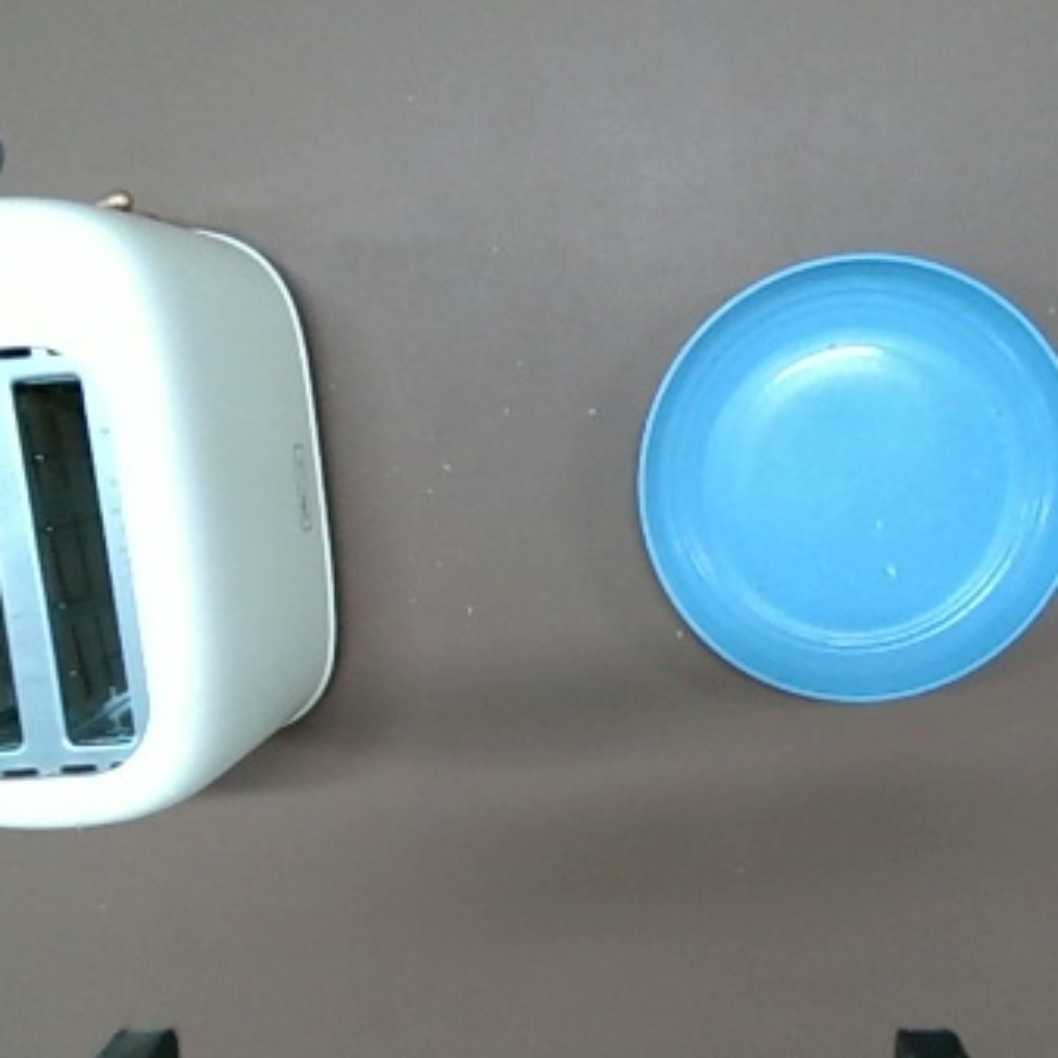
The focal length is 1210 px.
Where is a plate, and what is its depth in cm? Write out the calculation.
Location: (862, 475)
Edges: (862, 254), (862, 700)
Size in pixels = 700 - 254 = 446 px
Real size ~ 19.8 cm
Distance from the camera = focal length * real size / size in pixels = 1210 * 19.8 / 446 = 53.7 cm
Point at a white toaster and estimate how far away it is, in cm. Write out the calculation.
Location: (63, 388)
Edges: (33, 201), (128, 815)
Size in pixels = sqrt((128 - 33)**2 + (815 - 201)**2) = 621 px
Real size ~ 21.3 cm
Distance from the camera = focal length * real size / size in pixels = 1210 * 21.3 / 621 = 41.5 cm
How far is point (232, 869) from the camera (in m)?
0.606
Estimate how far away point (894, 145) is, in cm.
53.0
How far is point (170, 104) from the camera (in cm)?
54.2
